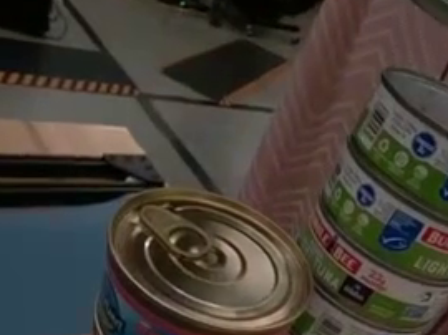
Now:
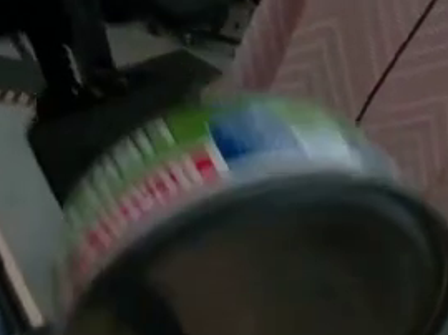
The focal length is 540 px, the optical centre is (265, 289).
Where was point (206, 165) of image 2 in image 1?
moved
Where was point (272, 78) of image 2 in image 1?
[351, 48]
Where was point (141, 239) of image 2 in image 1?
moved
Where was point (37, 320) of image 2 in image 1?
hidden
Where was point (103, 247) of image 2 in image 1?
moved
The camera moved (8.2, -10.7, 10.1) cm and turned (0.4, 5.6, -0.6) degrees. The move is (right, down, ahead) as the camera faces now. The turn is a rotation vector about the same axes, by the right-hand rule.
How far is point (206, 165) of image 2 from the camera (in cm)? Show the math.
In image 1: it moved, so can't triangulate
Estimated depth ≈ 9.1 cm
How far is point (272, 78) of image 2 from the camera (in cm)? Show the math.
In image 1: (351, 48)
Lens distortion: small
Without the rotation = (351, 48) rotated by (-0.4, -5.6, 0.6) degrees = (300, 56)
Parallax in x = 300 − 272 = 28 px
Pixels from centre = 300 − 265 = 35 px
Depth = (focal length × move right − pixels from centre × move ahead) / parallax = (540 × 8.2 − 35 × 10.1) / 28 = (4428 − 353.5) / 28 = 4074.5 / 28 = 145.5 cm
